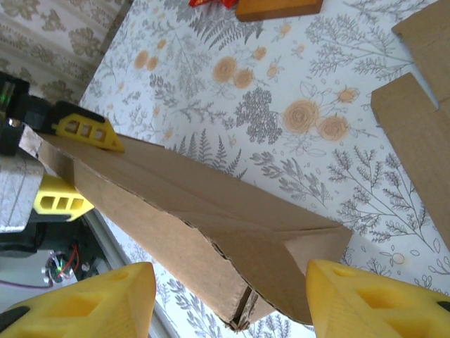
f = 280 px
Q1. teleop check: sideways distance from claw to the cardboard near (416, 126) in mm? No need to be exact. Format: JSON Use signs: + is right.
A1. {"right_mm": 172}

Q2. how far forward along the gripper's axis is the cardboard near (416, 126) relative to the finger tips
Measure in mm. No need to be exact. Format: JSON
A2. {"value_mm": 169}

Q3. How far are you from the wooden board near (250, 10)? Measure from the fingertips. Measure in mm. No need to be exact. Format: JSON
A3. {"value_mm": 380}

Q4. In the wrist cam, what up/down offset separates the end effector's pointing axis from the cardboard near (416, 126) in mm? No need to be exact. Format: JSON Positive means down.
A4. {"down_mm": -2}

